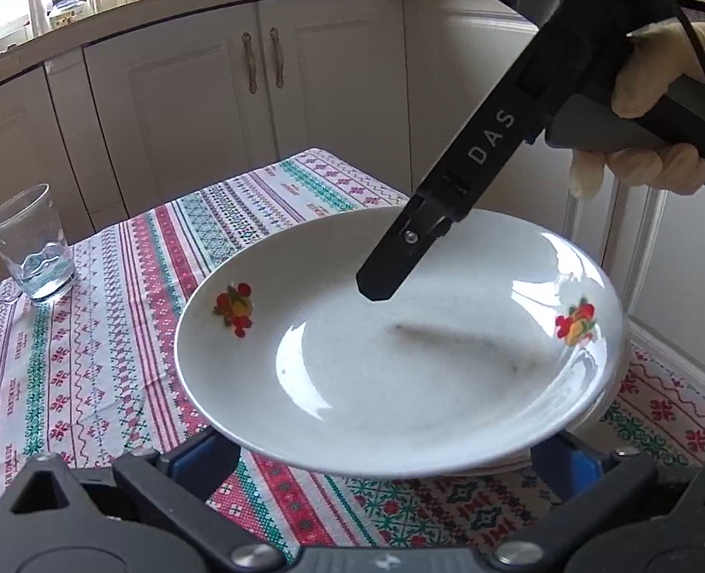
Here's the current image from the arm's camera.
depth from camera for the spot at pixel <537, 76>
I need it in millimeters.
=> 132 mm
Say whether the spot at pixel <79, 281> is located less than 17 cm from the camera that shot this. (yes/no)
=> no
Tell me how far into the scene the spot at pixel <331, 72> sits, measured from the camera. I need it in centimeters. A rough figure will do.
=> 102 cm
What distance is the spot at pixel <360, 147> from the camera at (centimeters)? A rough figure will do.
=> 116 cm
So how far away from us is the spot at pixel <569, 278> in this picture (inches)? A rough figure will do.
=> 7 in
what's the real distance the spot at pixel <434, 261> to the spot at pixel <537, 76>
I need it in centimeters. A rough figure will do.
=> 11 cm
